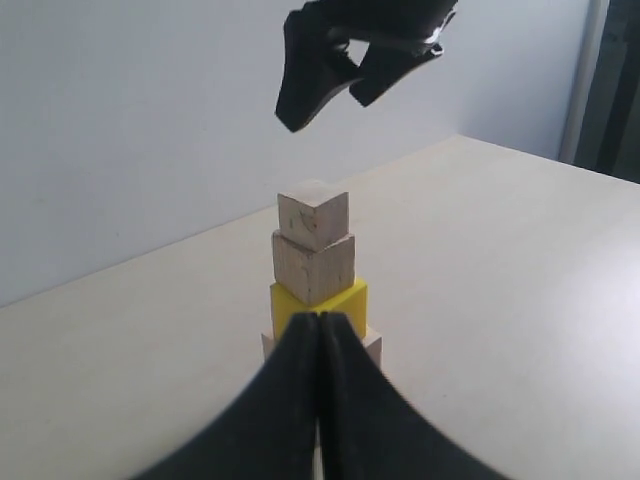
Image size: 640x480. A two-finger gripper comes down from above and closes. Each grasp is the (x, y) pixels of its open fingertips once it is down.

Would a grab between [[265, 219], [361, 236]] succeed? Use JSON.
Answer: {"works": true}

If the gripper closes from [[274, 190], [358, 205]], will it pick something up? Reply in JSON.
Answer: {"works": false, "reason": "misses"}

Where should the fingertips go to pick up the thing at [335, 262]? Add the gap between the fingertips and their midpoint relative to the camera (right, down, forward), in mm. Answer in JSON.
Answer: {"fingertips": [[266, 225], [360, 221]], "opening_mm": 75, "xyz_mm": [-3, 5, 390]}

